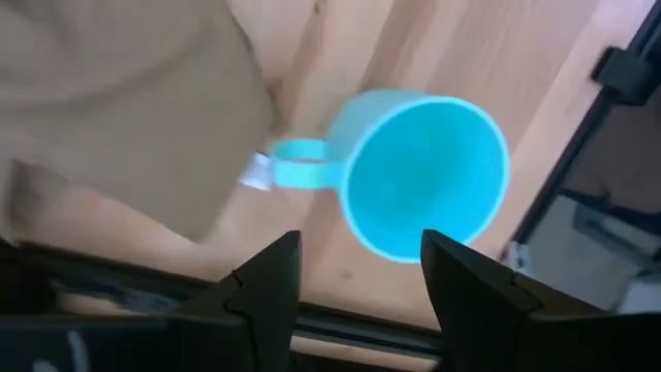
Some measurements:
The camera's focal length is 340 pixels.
Query: From fingertips to the blue mug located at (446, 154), what's the distance? Tell me briefly.
Result: About 0.119 m.
Query: left or right of the jaws: the handle located at (300, 174)
Answer in a sentence.
Result: It's left for the handle located at (300, 174).
Query: How far in front of the end effector tip, along its axis, is the handle located at (300, 174)? Answer in a sentence.
Result: It's 0.057 m.
Query: As viewed from the wrist camera, by how much is the handle located at (300, 174) above or below the gripper's line? Tell me briefly.
Result: 0.007 m up in the wrist view.
